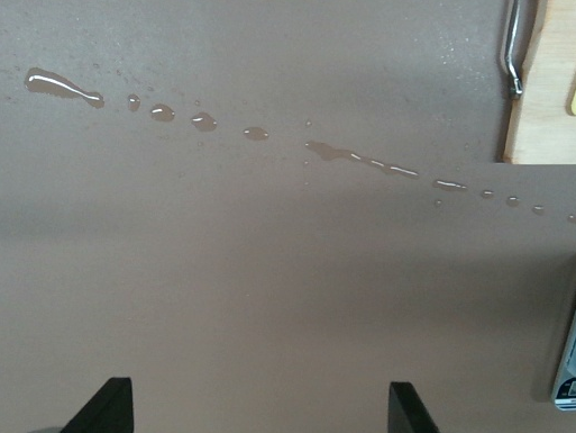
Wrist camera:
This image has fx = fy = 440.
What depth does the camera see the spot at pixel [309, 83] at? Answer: About 388 mm
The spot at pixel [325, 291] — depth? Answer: About 455 mm
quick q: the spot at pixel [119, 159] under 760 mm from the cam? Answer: Yes
